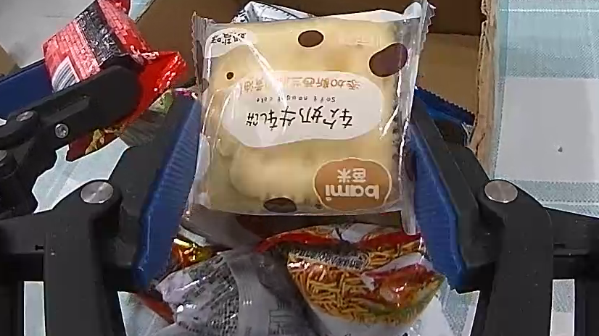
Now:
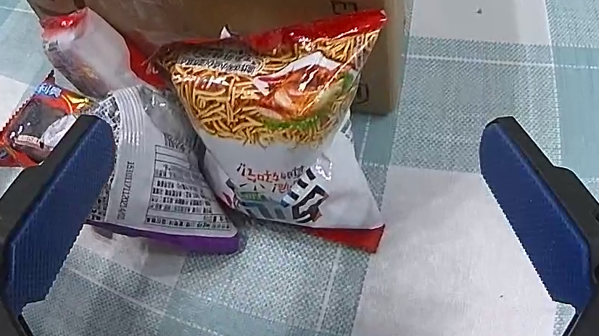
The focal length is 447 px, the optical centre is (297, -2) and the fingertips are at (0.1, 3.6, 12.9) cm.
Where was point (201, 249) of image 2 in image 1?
out of view
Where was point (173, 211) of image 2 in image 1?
out of view
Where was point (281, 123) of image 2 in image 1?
[384, 311]
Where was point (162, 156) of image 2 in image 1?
[275, 317]
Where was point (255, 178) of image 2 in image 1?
out of view
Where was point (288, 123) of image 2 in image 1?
[390, 312]
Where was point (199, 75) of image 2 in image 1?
[313, 268]
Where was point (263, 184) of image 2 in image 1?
out of view
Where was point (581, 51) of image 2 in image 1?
out of view
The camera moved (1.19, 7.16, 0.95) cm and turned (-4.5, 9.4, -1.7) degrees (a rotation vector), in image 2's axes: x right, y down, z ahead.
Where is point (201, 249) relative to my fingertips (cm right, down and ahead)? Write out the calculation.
Match in image 1: out of view, so can't triangulate
Depth ≈ 17.2 cm
Right of the camera ≈ -4.3 cm
Down from the camera ≈ 11.1 cm
From the fingertips = (right, down, depth) − fingertips = (-4.3, 11.1, 17.2) − (0.1, 3.6, 12.9) = (-4.4, 7.5, 4.3) cm
Is that point where the fingertips would close? no
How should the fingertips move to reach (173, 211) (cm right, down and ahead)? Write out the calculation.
Match in image 1: out of view, so can't triangulate
Depth ≈ 16.2 cm
Right of the camera ≈ -5.0 cm
Down from the camera ≈ 8.7 cm
From the fingertips = (right, down, depth) − fingertips = (-5.0, 8.7, 16.2) − (0.1, 3.6, 12.9) = (-5.1, 5.1, 3.3) cm
Is that point where the fingertips would close? no
